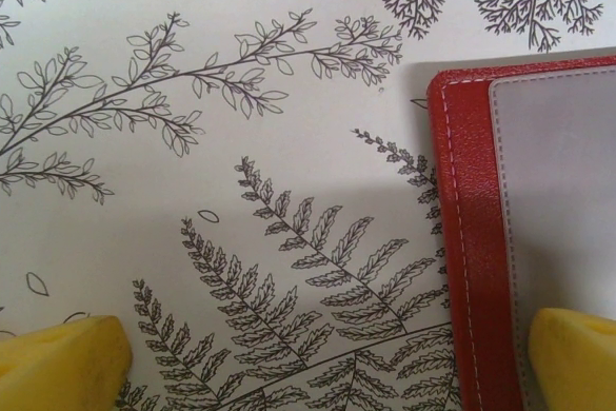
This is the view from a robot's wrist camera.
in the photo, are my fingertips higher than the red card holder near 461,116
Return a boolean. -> false
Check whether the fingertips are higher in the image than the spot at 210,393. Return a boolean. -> true
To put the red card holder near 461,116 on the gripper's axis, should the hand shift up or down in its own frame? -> up
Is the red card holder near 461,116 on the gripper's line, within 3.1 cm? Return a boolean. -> false
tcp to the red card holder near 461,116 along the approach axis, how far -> 2.3 cm
